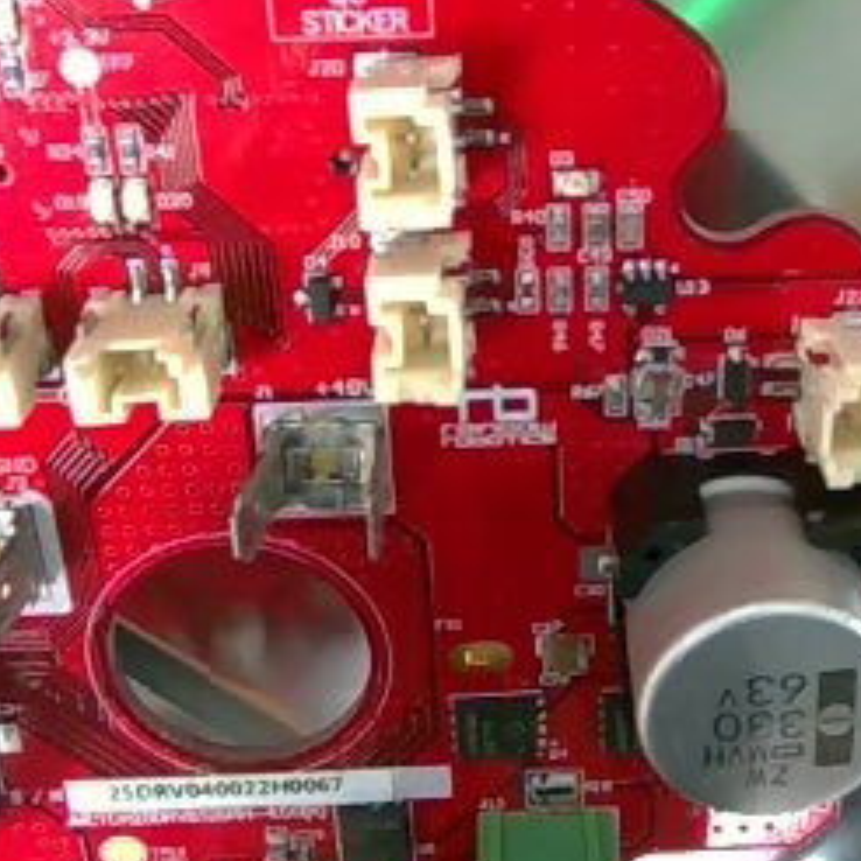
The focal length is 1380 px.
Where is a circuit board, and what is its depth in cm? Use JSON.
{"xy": [267, 372], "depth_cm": 9.4}
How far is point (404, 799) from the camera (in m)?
0.11
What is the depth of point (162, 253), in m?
0.09
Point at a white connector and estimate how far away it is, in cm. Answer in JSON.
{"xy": [855, 404], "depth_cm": 9.6}
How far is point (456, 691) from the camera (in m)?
0.11
